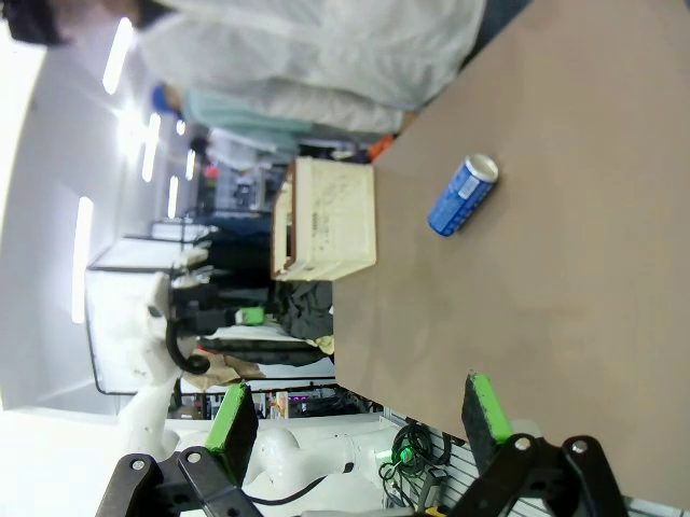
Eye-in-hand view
distance camera the spot at pixel [199, 245]
Answer in a sentence. The depth is 1982mm.
Please determine whether the spot at pixel [523, 107] is closer to the camera than the spot at pixel [133, 185]. Answer yes or no. yes
What's the distance from my viewpoint to the spot at pixel [566, 193]? Answer in a sentence. That's 384mm.
What's the spatial distance between the spot at pixel [133, 185] and the spot at pixel [523, 107]? Answer in a sentence. That's roughly 3515mm.
